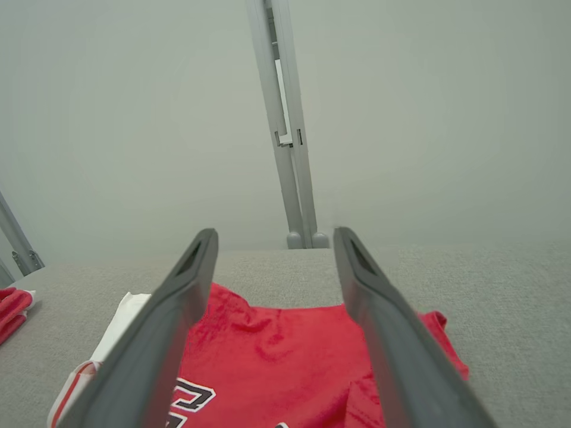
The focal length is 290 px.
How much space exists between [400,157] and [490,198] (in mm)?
206

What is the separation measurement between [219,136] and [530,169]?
2.160 feet

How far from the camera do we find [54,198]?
34.95 inches

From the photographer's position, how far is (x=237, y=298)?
294mm

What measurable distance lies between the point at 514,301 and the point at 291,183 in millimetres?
502

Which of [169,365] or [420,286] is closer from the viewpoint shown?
[169,365]

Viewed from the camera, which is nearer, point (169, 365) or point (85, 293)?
point (169, 365)

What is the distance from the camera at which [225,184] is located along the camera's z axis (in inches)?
29.82

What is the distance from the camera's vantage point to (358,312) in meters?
0.09

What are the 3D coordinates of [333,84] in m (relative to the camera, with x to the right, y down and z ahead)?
(0.098, -0.264, 0.602)

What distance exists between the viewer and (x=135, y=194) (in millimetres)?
822

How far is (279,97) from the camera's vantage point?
2.111 feet

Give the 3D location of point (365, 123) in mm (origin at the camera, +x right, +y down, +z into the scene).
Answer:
(167, -188, 623)

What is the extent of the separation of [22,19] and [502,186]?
1.19 m

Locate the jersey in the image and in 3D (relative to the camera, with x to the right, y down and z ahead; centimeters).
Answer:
[271, 345], at (-1.3, 12.3, 27.4)

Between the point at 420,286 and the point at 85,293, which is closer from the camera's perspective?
the point at 420,286

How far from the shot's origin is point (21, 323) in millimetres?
370

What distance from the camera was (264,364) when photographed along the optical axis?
25.8 cm
